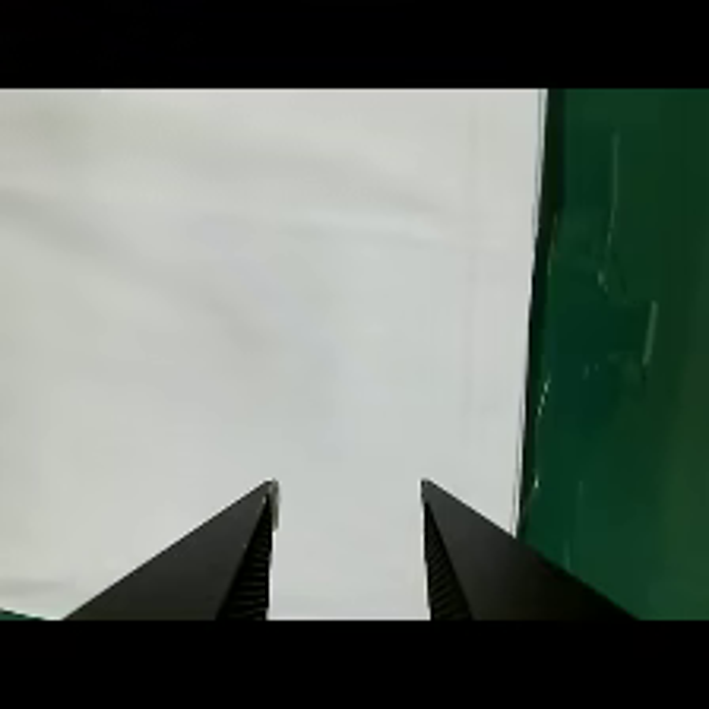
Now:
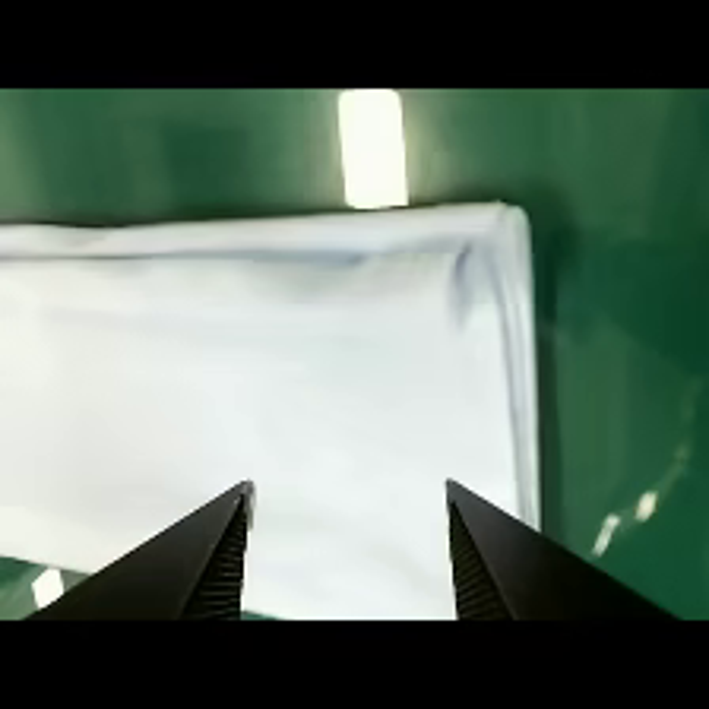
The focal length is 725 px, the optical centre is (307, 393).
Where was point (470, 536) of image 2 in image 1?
on the gripper
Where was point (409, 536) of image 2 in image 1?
[417, 357]
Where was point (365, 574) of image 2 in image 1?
[366, 410]
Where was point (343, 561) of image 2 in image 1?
[342, 399]
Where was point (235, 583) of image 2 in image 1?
on the gripper
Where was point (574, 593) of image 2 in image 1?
on the gripper
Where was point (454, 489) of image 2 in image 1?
on the gripper
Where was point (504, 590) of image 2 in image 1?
on the gripper
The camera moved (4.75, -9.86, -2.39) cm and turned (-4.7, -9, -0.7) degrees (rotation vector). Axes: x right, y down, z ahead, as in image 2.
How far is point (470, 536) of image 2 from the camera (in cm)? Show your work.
Same point in image 1: it moves with the camera, so can't triangulate
Depth by eye ≈ 13.9 cm
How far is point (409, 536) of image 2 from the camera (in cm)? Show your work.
Same point in image 1: (417, 357)
Lens distortion: small
Without the rotation = (417, 357) rotated by (4.7, 9, 0.7) degrees = (540, 297)
Disparity in y = 297 - 536 = -239 px
Pixels from centre = 297 - 393 = -96 px
Depth = (focal length × move down - pixels from centre × move ahead) / disparity = (725 × (-9.86) - (-96) × (-2.39)) / (-239) = (-7148.5 - 229.44) / (-239) = -7377.94 / (-239) = 30.9 cm
